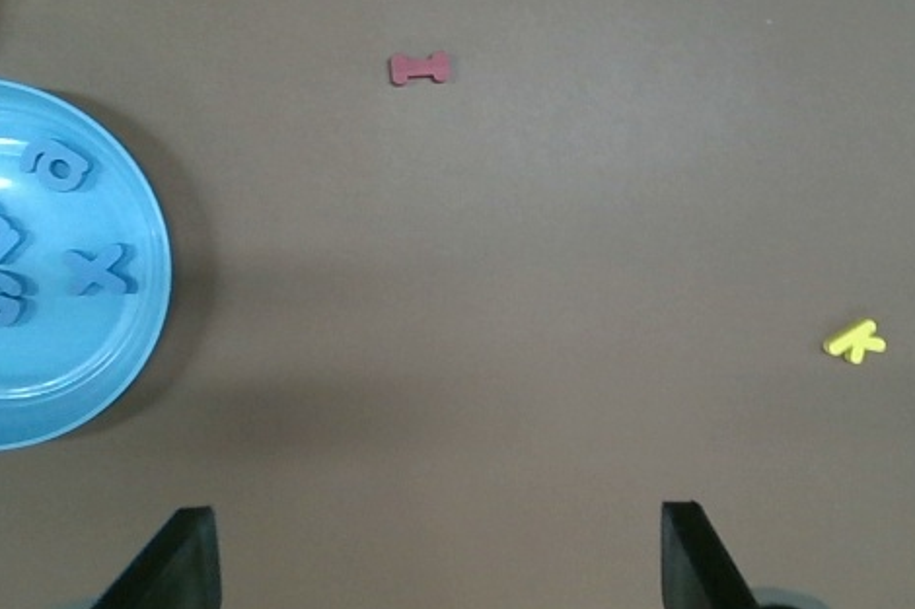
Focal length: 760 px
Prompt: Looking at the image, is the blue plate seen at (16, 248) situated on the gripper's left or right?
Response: Left.

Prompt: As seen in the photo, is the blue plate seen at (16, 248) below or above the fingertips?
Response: Above.

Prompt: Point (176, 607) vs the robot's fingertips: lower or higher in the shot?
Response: Lower.

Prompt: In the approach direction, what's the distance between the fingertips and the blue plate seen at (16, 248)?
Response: 253 mm.

